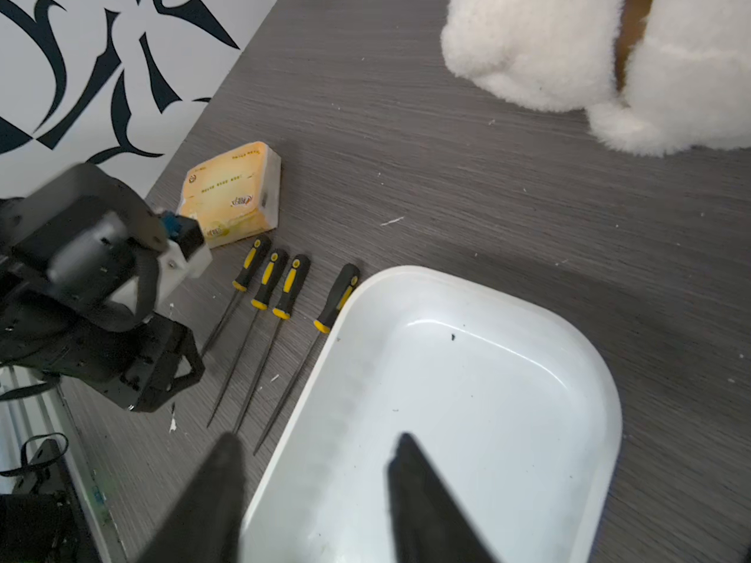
Q1. How far does the arm still need to advance before the fingertips are even with the white tub seen at (451, 388) (cm)? Leave out the unit.
A1. 14.3

Q2. Along the line the hand is pointing, how far ahead of the fingertips does the files seen at (289, 287) lie (cm)? Leave out the unit.
A2. 26.2

Q3. In image terms, is the white tub seen at (451, 388) left of the end effector? Yes or no?
A3. No

Q4. Where does the files seen at (289, 287) sit laterally compared with the fingertips (cm)? Leave out the unit. Count left as positive.
A4. +3.7

